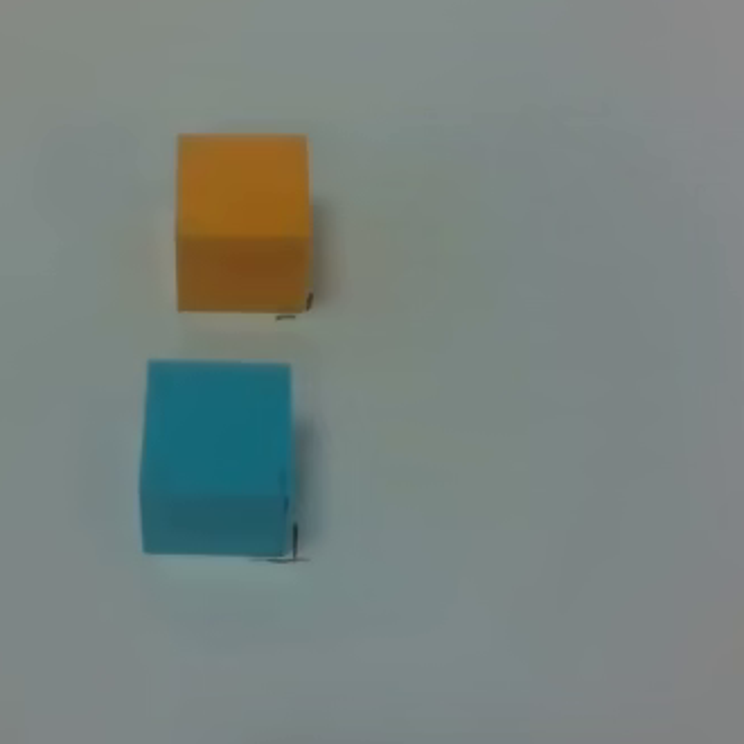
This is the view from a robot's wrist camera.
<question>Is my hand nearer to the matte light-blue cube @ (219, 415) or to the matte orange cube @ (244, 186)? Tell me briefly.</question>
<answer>That's the matte light-blue cube.</answer>
